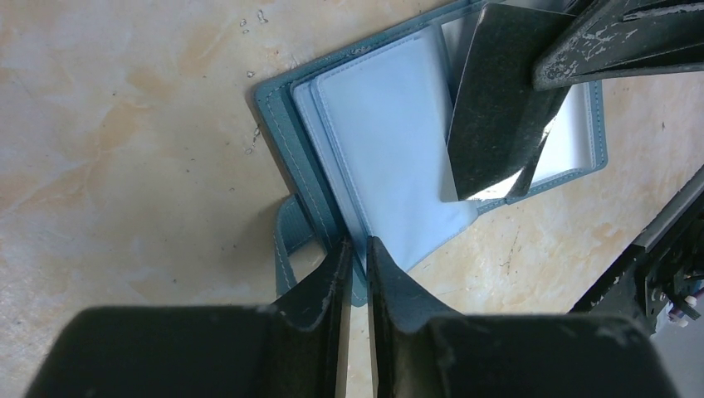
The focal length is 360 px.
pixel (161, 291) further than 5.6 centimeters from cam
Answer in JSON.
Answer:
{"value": true}
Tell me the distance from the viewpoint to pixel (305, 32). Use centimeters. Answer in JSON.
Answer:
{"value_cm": 13}
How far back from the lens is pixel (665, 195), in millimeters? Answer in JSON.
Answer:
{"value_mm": 329}
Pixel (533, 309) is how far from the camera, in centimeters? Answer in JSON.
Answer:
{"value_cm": 25}
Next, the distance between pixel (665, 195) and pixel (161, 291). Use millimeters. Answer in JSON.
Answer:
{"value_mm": 410}
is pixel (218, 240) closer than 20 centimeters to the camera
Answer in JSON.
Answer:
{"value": true}
